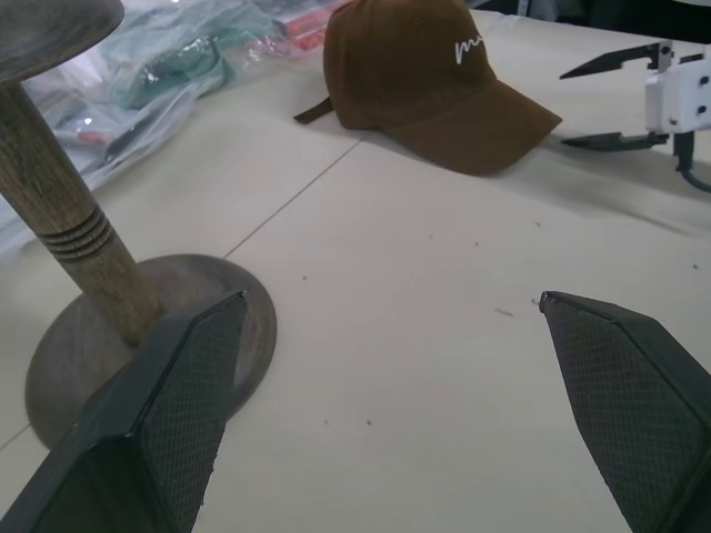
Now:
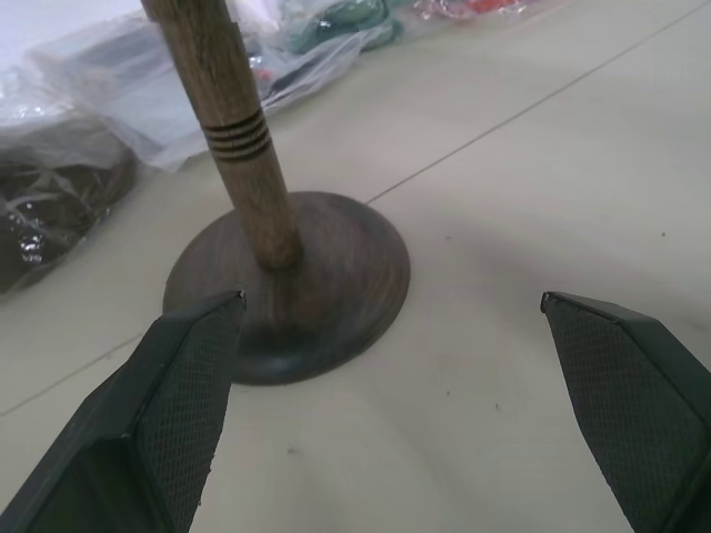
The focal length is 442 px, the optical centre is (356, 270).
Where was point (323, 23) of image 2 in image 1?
[152, 77]
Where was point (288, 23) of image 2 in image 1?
[113, 75]
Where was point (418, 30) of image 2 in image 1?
[251, 71]
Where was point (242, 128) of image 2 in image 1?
[81, 230]
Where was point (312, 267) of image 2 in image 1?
hidden
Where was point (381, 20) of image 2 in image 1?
[212, 66]
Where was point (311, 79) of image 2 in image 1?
[147, 141]
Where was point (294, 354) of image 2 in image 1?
hidden
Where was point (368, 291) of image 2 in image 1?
[238, 347]
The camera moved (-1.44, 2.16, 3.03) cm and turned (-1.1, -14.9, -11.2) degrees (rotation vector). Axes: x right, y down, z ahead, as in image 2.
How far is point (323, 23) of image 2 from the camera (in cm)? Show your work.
Match in image 1: (152, 77)
Lens distortion: small
Corrected for the turn = (152, 77) rotated by (1.1, 14.9, 11.2) degrees = (316, 57)
Disparity in y = 57 - 23 = 34 px
Pixels from centre = 57 - 270 = -213 px
Depth = (focal length * move down - pixels from centre * move ahead) / disparity = (442 * 2.16 - (-213) * 3.03) / 34 = (954.72 - (-645.39)) / 34 = 1600.11 / 34 = 47.1 cm
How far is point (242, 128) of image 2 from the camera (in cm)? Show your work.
Match in image 1: (81, 230)
Lens distortion: small
Corrected for the turn = (81, 230) rotated by (1.1, 14.9, 11.2) degrees = (232, 190)
Disparity in y = 190 - 128 = 62 px
Pixels from centre = 190 - 270 = -80 px
Depth = (focal length * move down - pixels from centre * move ahead) / disparity = (442 * 2.16 - (-80) * 3.03) / 62 = (954.72 - (-242.4)) / 62 = 1197.12 / 62 = 19.3 cm
